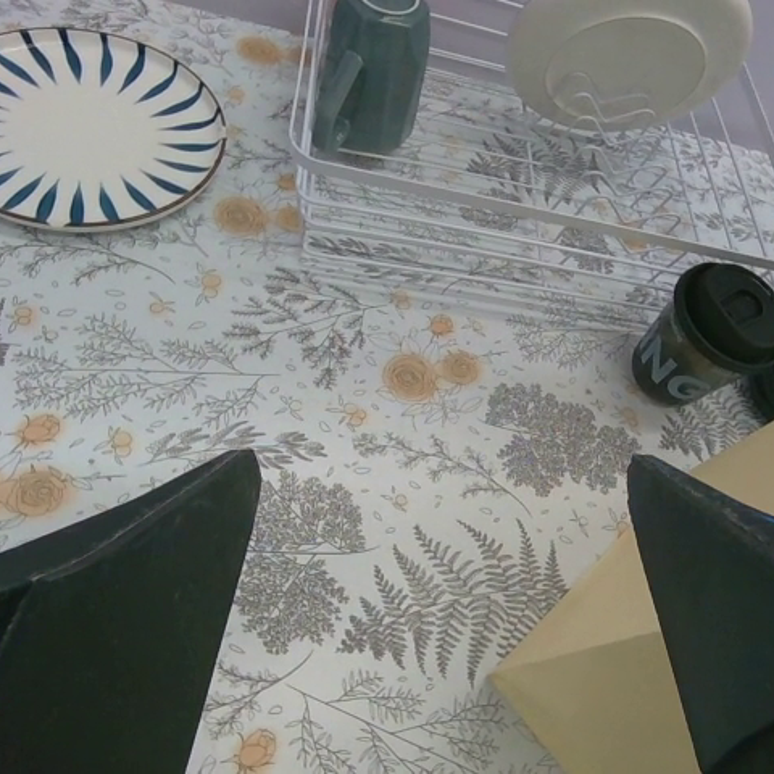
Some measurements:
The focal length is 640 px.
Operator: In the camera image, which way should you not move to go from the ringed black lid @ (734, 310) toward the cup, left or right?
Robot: Right
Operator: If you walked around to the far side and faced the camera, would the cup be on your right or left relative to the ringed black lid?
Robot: Right
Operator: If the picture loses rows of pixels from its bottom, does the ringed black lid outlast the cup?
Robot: No
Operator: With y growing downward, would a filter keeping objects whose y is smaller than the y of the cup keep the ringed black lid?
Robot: No
